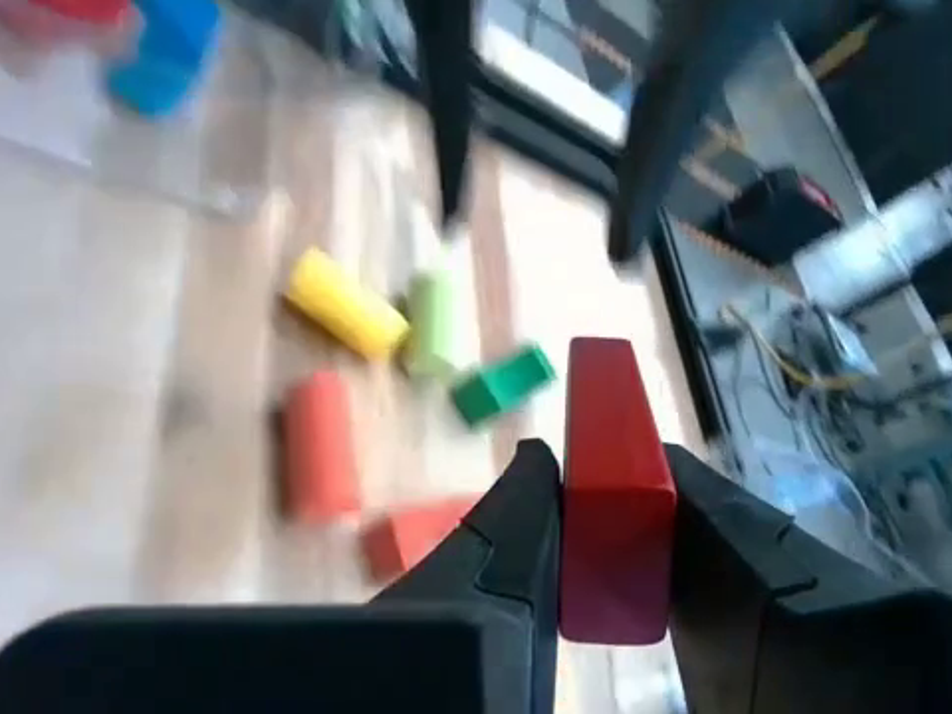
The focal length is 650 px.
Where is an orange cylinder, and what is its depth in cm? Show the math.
Pixel: (322, 473)
Edges: (313, 376), (325, 520)
Apparent span = √((325 − 313)² + (520 − 376)²) = 144 px
Real span ≈ 6.7 cm
Depth = focal length × real span / apparent span = 650 × 6.7 / 144 = 30.2 cm
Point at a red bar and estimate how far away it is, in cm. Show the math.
Pixel: (617, 488)
Edges: (563, 489), (674, 493)
Apparent span = √((674 − 563)² + (493 − 489)²) = 111 px
Real span ≈ 1.5 cm
Depth = focal length × real span / apparent span = 650 × 1.5 / 111 = 8.8 cm
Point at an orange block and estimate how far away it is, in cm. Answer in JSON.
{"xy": [409, 532], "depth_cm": 29.0}
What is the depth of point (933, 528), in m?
2.512
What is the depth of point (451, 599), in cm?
5.9
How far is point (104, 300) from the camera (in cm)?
27.6
